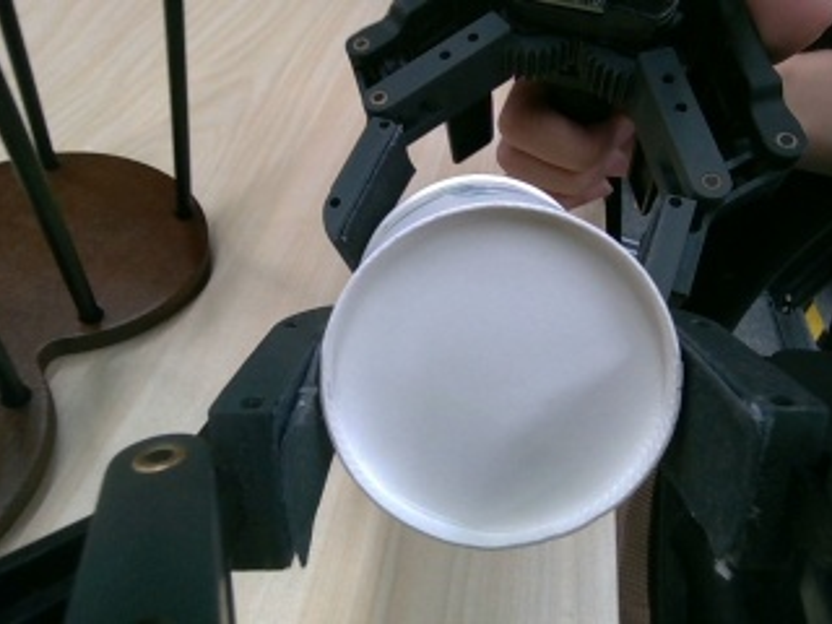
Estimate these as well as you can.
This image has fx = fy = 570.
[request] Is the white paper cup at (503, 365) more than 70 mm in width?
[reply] No.
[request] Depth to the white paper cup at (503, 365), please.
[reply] About 83 mm.
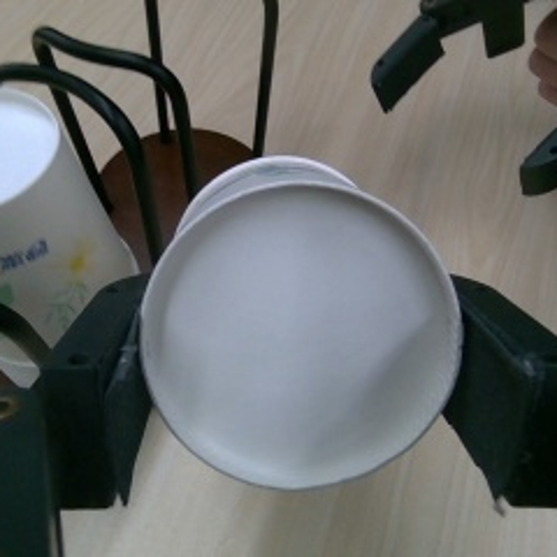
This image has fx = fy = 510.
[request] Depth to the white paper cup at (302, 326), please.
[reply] About 83 mm.
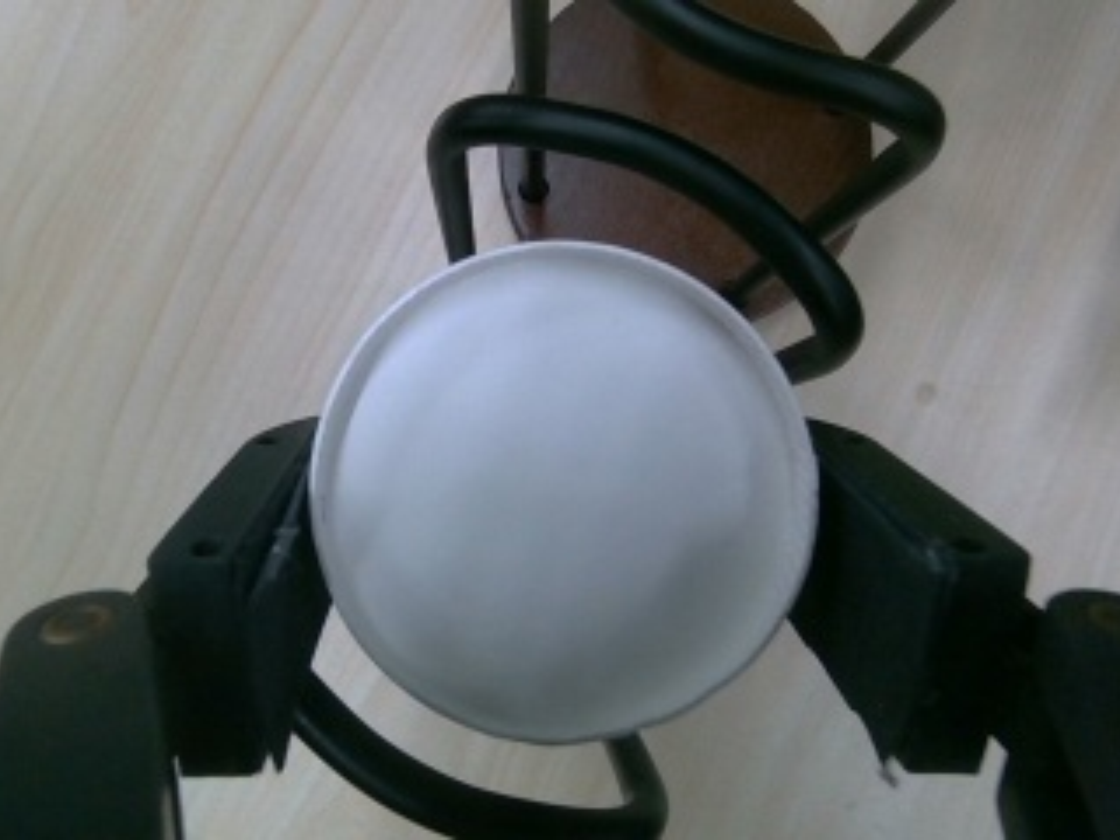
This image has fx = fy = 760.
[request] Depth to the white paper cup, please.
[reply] About 81 mm.
